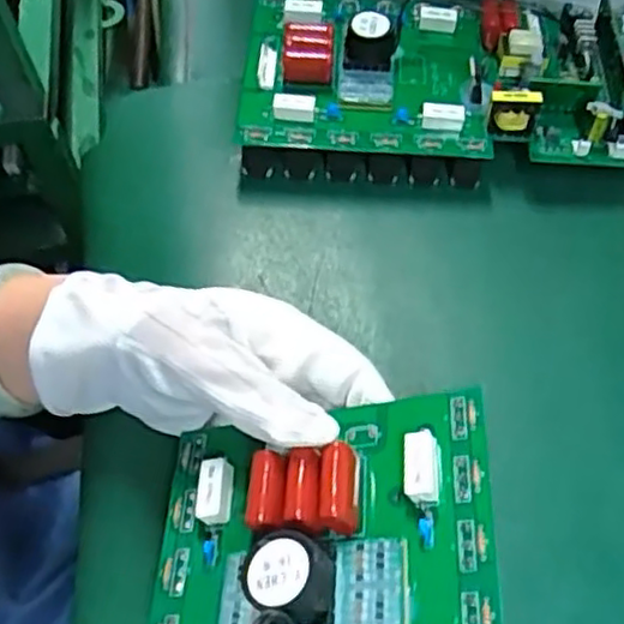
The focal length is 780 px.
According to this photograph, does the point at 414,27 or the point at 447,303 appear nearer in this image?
the point at 447,303

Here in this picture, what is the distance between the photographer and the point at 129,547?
13.09 inches

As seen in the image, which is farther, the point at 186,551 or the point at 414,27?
the point at 414,27

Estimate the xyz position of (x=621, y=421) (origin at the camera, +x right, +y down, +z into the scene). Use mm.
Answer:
(146, 52, 362)

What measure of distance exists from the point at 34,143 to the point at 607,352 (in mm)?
344

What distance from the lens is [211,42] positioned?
477mm

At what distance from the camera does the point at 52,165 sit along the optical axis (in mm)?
483

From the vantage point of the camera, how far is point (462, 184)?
42.4 cm

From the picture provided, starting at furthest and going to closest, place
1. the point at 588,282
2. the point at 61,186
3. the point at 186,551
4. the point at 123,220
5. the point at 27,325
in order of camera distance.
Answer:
the point at 61,186 → the point at 123,220 → the point at 588,282 → the point at 27,325 → the point at 186,551

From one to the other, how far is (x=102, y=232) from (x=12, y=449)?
14.5 cm

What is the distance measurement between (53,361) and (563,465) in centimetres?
22.8

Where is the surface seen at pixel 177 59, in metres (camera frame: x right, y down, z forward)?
(-0.080, -0.152, 0.465)

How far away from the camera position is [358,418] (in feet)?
0.981

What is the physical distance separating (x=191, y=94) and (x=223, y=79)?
0.070ft

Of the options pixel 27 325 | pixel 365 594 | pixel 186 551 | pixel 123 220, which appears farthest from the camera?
pixel 123 220

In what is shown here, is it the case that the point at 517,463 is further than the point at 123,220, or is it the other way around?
the point at 123,220

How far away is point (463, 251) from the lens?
1.328 feet

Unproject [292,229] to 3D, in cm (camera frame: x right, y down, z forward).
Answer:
(-1.0, -4.4, 40.9)

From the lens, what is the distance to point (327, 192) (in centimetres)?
42.4

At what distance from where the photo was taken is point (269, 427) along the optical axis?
0.280 meters

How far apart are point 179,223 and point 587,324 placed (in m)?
0.221

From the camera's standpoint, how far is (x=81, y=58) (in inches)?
25.00

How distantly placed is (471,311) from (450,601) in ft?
0.568
